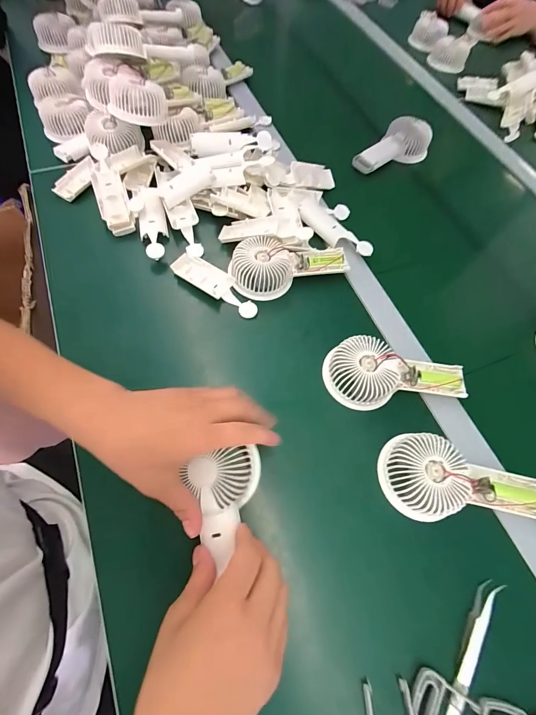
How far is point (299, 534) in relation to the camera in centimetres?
41.8

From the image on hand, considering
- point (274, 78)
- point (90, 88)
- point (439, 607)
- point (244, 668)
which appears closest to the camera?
point (244, 668)

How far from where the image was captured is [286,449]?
450mm

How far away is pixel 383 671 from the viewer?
30.8 centimetres

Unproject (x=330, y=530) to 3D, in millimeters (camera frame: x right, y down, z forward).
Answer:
(80, 220, 413)

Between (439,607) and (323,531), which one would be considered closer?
(439,607)

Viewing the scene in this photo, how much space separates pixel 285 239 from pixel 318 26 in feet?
2.75

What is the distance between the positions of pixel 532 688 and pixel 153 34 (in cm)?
117.8

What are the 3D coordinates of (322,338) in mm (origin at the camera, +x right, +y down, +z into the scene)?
(72, -25, 427)

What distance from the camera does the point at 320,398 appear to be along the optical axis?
44.1 centimetres

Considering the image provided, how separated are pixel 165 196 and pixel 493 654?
25.92 inches

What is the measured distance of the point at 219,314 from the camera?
0.45 meters

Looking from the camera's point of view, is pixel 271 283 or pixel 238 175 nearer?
pixel 271 283

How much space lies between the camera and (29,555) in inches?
11.56

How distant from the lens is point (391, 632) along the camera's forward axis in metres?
0.33

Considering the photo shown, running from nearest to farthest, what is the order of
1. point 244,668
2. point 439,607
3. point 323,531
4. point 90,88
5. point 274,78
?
point 244,668
point 439,607
point 323,531
point 90,88
point 274,78

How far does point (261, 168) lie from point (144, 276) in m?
0.25

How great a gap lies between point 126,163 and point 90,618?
613 mm

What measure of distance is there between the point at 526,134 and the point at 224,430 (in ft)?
2.85

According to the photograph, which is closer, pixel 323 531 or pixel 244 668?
pixel 244 668

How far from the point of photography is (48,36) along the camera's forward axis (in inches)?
26.89

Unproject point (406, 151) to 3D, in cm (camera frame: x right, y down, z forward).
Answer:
(25.7, -38.3, 60.7)

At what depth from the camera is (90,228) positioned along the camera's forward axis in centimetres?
50.3
